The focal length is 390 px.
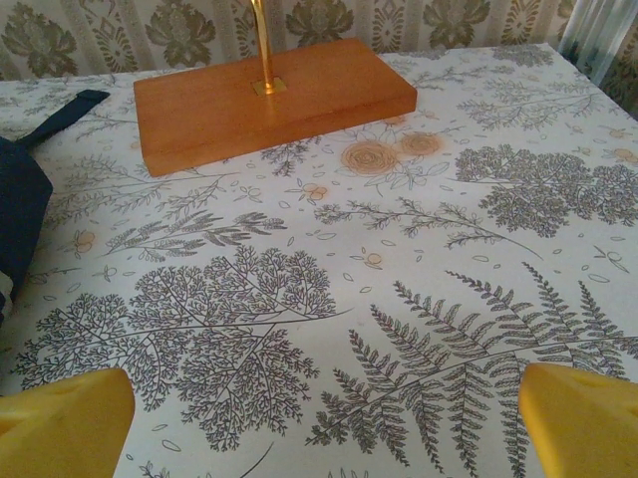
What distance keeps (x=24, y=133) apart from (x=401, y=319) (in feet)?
1.110

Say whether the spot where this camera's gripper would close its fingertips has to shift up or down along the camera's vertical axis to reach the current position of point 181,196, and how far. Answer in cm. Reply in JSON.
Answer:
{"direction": "up", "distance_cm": 6.4}

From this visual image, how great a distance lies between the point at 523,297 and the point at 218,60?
0.376 meters

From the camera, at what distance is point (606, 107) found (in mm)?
316

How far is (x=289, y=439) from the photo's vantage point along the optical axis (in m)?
0.158

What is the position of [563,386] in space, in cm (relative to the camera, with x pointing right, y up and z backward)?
(4.9, -3.0, -7.8)

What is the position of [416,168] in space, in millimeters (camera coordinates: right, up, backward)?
(66, 49, -271)

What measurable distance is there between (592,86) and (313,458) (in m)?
0.377

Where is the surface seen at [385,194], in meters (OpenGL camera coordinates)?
(0.041, 0.029, -0.254)

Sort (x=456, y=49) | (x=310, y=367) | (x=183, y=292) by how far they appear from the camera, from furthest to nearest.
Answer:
1. (x=456, y=49)
2. (x=183, y=292)
3. (x=310, y=367)

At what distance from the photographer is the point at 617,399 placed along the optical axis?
0.232 ft

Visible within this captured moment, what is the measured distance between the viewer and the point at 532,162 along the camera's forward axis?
0.271 meters

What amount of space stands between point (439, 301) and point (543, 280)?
59 mm

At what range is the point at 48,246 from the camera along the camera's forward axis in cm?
23.4

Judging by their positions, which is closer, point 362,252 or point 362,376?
point 362,376

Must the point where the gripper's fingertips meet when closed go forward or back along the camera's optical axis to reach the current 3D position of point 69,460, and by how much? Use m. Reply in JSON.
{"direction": "back", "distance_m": 0.021}

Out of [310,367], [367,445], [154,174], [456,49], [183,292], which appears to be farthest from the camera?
[456,49]

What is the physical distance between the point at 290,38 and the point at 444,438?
15.38 inches

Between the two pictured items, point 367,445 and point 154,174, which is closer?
point 367,445

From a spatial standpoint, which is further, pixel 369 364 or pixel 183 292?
pixel 183 292

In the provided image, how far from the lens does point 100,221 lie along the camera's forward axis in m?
0.247

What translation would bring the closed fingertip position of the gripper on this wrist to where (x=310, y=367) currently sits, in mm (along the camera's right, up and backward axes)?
(-6, -24, -85)

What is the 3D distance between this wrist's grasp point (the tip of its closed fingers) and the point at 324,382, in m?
0.085

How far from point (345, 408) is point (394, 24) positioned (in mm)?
384

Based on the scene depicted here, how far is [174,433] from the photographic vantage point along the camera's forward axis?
161 millimetres

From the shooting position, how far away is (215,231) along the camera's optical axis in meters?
0.238

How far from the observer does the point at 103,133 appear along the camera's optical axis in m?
0.316
